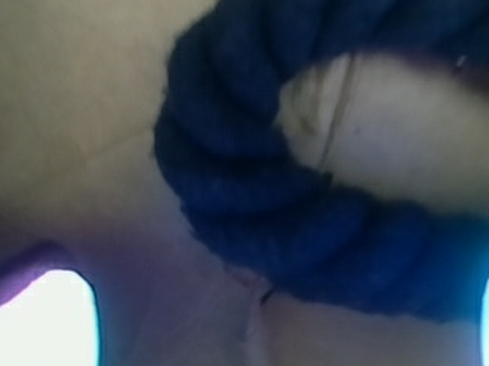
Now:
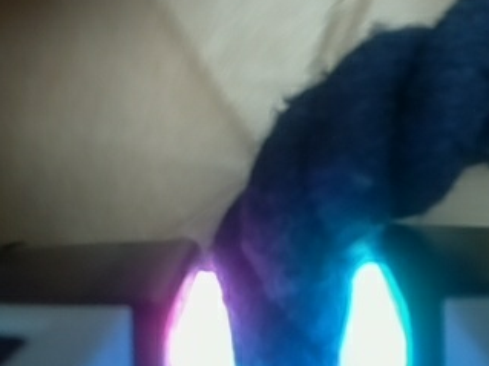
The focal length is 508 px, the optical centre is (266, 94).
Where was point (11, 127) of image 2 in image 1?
out of view
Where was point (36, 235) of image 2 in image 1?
out of view
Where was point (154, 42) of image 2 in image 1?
out of view
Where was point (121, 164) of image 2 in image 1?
[76, 40]
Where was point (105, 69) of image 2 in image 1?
out of view
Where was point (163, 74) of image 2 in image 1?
out of view
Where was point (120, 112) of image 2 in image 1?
out of view
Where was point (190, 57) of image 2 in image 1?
out of view
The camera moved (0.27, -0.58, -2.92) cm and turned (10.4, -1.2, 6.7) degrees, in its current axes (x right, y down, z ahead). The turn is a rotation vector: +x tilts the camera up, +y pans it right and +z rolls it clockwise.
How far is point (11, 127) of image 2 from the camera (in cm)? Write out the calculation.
Match in image 1: out of view, so can't triangulate
Depth ≈ 11.8 cm
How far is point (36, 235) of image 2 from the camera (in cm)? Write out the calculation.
Match in image 1: out of view, so can't triangulate
Depth ≈ 11.6 cm
